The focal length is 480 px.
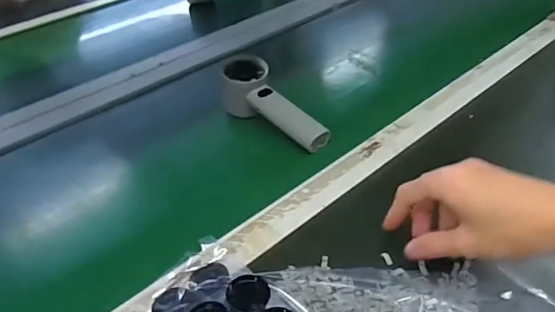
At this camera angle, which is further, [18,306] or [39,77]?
[39,77]

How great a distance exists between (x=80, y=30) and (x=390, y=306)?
108.9 centimetres

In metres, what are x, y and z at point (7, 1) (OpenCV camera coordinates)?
(-0.562, -0.321, 0.989)

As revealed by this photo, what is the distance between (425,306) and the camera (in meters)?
0.35

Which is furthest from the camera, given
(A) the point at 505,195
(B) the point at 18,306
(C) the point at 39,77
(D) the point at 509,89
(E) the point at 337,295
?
(C) the point at 39,77

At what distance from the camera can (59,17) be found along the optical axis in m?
1.13

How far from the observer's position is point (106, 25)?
121.5cm

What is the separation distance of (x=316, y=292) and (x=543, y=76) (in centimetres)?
42.6

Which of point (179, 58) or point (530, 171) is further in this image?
point (179, 58)

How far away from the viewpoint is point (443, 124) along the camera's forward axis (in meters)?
0.54

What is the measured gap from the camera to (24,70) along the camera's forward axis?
3.600 ft

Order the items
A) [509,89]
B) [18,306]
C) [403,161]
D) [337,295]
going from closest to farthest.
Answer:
[337,295], [403,161], [509,89], [18,306]

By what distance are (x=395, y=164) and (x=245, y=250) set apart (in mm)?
185

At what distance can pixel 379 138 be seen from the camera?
0.53 metres

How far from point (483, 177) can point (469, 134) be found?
0.734ft

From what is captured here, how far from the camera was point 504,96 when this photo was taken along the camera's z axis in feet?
1.87

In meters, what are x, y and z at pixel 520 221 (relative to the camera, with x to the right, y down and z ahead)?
(0.154, 0.042, 0.302)

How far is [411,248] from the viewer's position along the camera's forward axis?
37.1 cm

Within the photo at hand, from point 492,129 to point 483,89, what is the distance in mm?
65

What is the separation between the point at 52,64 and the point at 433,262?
41.86 inches

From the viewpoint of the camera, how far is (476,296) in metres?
0.36

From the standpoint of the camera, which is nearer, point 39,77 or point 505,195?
point 505,195

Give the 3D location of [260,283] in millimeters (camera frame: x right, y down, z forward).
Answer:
(-12, 90, 333)
